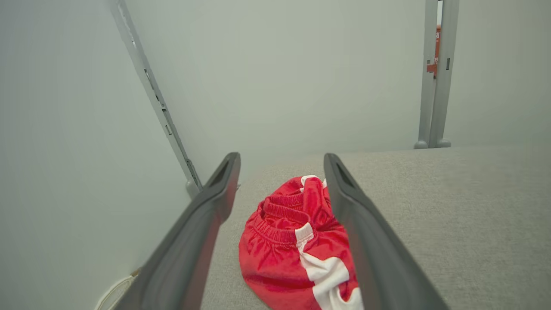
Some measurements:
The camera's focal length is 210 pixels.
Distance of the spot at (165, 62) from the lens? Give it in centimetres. 82.3 centimetres.
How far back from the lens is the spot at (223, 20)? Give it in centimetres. 69.2 centimetres.
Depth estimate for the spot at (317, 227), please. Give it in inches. 10.9 inches.
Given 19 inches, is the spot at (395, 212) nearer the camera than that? Yes.
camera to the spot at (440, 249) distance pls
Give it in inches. 9.1 inches.
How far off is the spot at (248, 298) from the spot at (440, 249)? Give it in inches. 9.0 inches.
